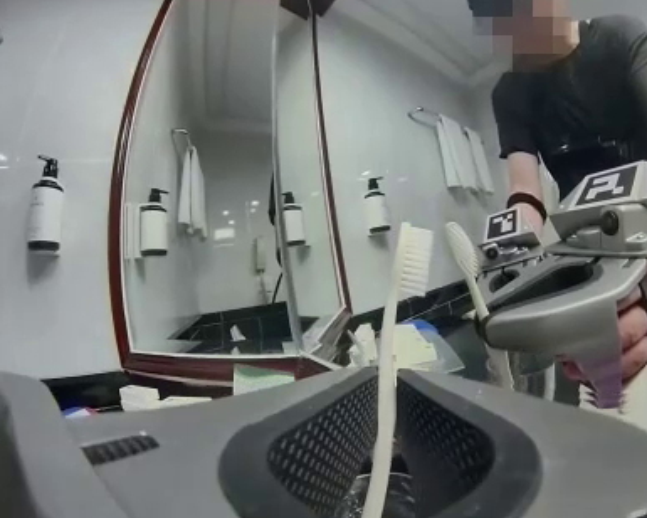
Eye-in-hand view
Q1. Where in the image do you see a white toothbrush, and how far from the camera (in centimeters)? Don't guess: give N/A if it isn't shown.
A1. x=387, y=392, 10.6 cm

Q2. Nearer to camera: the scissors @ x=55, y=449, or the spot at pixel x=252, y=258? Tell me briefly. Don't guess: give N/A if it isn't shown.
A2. N/A

